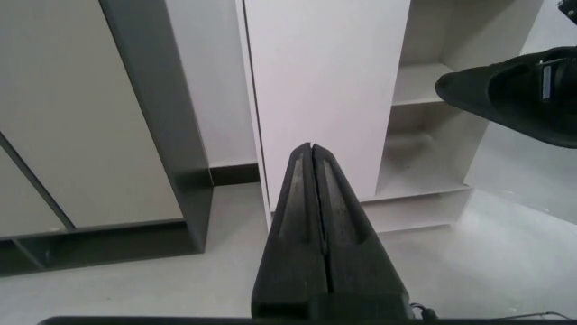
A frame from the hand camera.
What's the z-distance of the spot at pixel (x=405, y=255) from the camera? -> Approx. 71.3 cm
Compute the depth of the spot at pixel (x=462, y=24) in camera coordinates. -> Approx. 67.7 cm
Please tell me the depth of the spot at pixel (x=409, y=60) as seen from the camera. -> Approx. 76.9 cm
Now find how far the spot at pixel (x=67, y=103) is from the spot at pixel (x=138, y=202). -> Approx. 23.4 cm
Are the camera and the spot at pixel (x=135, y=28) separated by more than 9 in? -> Yes
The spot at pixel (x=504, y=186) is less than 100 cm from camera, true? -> Yes
